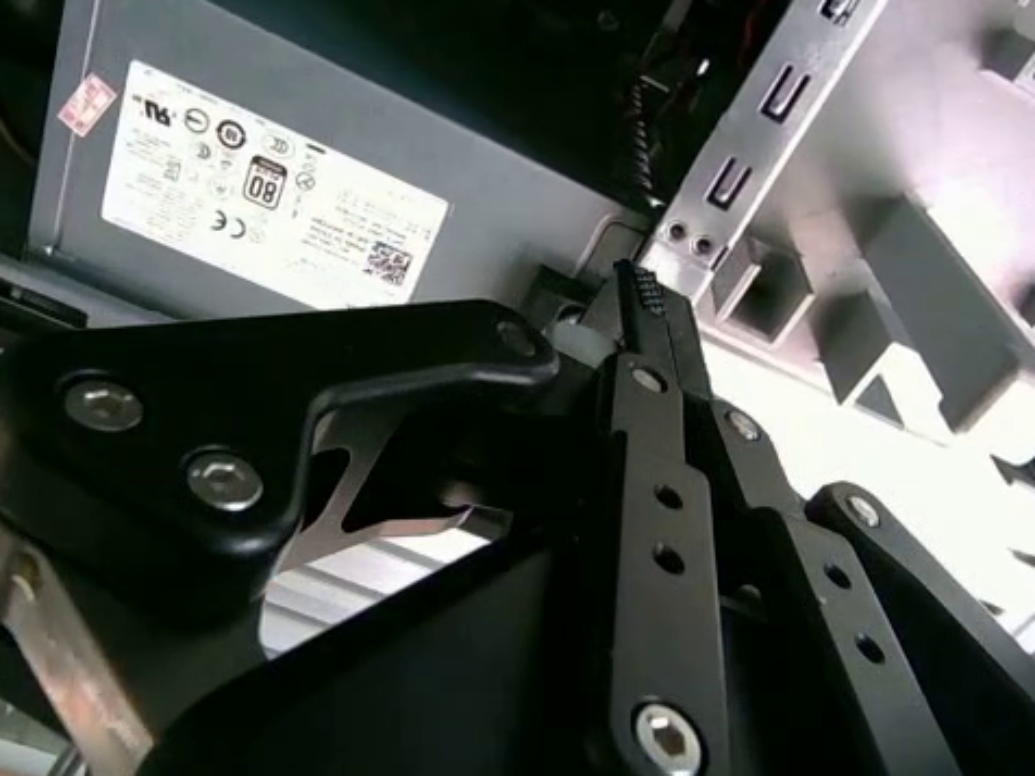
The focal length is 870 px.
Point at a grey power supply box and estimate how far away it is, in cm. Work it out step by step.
Location: (290, 124)
Edge pixels: (50, 95), (610, 184)
Size in the image = √((610 - 50)² + (184 - 95)²) = 567 px
Physical size ≈ 13.2 cm
Distance from the camera = focal length · physical size / size in the image = 870 · 13.2 / 567 = 20.3 cm
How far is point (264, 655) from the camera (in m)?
0.075
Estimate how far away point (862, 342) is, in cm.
37.0
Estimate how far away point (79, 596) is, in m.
0.072
